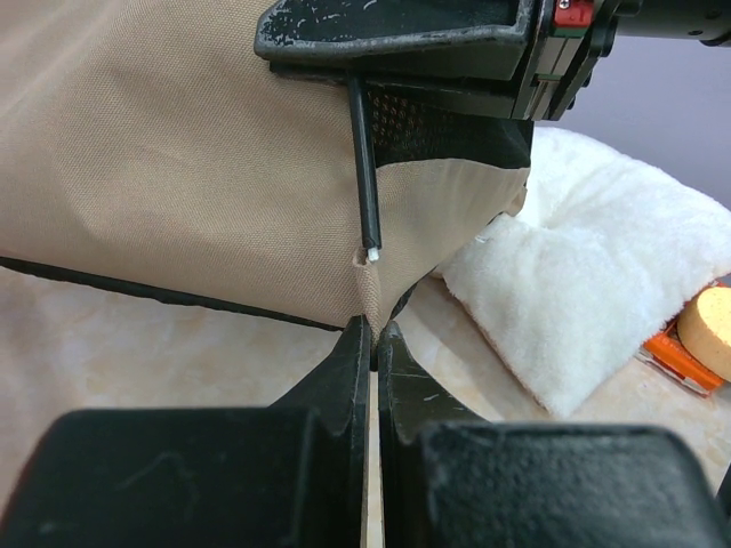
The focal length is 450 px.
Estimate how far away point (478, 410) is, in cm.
42.3
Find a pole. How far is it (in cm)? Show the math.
Pixel: (363, 160)
Opposite edges: (356, 76), (374, 262)
Span in the image = √((374 − 356)² + (262 − 76)²) = 187 px
Actual span ≈ 5.8 cm
Distance = focal length × actual span ÷ span in the image = 450 × 5.8 ÷ 187 = 14.0 cm
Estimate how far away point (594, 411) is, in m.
0.43
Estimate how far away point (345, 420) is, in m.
0.07
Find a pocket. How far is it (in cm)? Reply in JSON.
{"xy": [360, 258], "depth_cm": 14.1}
